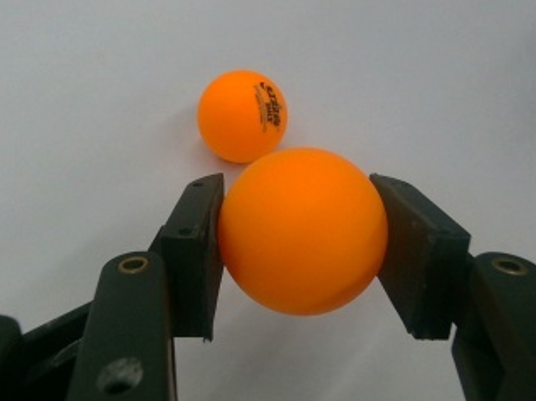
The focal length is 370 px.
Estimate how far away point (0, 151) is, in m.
0.17
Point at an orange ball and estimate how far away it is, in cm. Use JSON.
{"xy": [301, 234], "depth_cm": 7.9}
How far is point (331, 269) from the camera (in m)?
0.08
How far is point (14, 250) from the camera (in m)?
0.14
